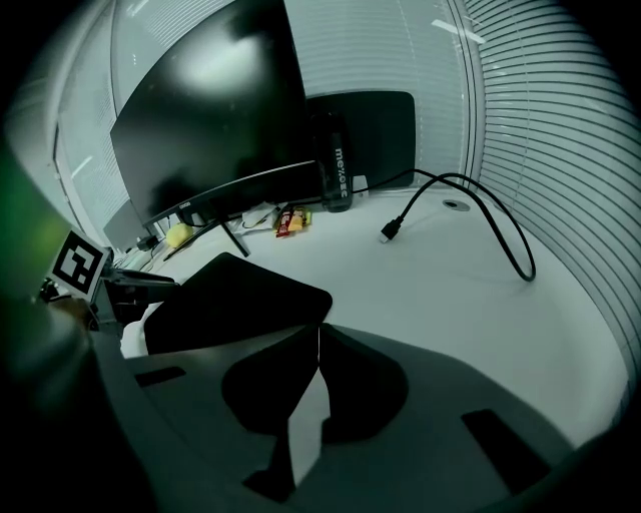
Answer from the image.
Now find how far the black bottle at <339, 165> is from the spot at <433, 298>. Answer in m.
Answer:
That's roughly 0.265 meters.
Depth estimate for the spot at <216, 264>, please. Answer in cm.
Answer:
I'd say 24.5 centimeters.
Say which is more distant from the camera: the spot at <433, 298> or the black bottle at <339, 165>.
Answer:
the black bottle at <339, 165>
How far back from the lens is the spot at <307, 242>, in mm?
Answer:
Depth: 253 millimeters.
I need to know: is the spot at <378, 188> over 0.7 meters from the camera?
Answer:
No
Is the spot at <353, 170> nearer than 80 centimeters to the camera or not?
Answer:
Yes
